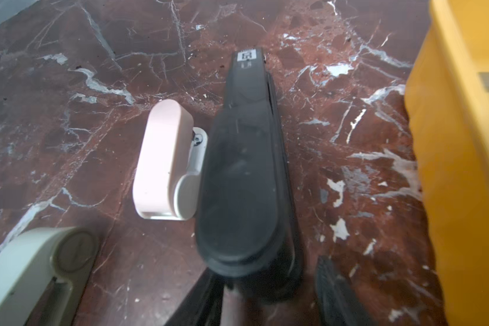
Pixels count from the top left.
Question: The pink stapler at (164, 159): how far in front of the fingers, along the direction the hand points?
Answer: Around 0.036m to go.

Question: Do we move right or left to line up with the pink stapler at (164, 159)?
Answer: Left.

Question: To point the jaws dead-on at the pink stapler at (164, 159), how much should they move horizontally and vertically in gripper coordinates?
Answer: You'd move 0.056m left and 0.034m up.

